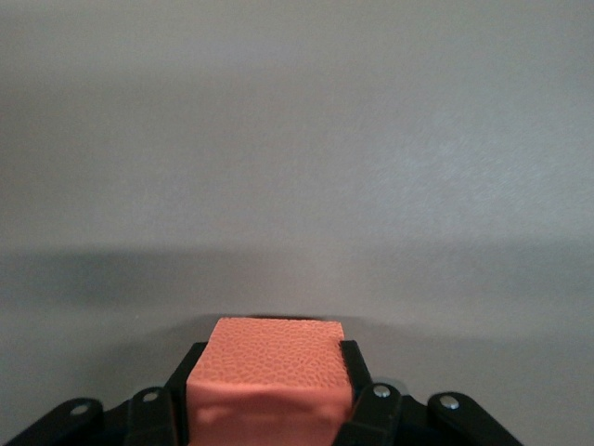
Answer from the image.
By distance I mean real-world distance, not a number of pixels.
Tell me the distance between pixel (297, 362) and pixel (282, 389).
approx. 0.6 inches
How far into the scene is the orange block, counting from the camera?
approx. 5.0 inches
